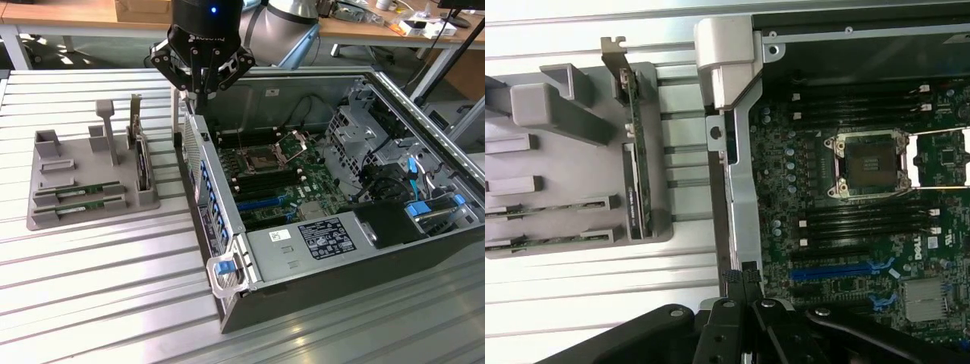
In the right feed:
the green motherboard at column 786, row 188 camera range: 355 mm
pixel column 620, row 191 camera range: 357 mm
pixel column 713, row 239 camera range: 372 mm
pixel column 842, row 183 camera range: 352 mm
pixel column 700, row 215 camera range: 372 mm
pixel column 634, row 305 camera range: 371 mm
